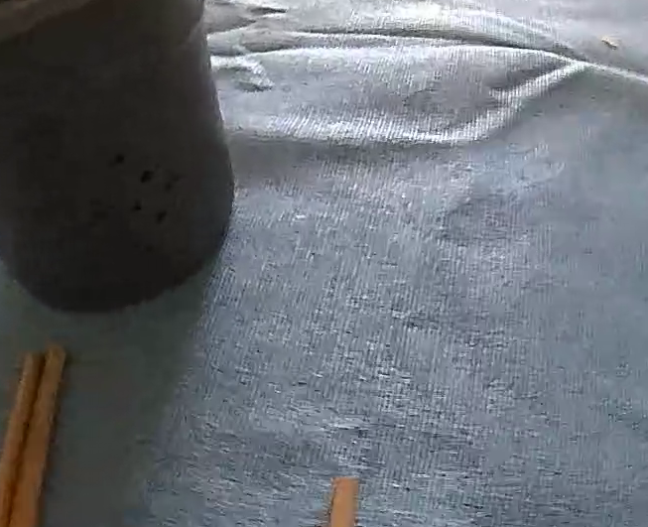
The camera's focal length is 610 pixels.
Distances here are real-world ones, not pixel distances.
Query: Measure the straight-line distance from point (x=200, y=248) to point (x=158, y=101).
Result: 52 mm.
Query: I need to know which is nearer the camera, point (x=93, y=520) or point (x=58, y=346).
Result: Point (x=93, y=520).
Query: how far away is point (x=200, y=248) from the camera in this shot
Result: 168 mm.
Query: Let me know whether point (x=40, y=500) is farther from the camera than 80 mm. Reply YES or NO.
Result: YES.
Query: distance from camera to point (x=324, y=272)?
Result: 168 mm.
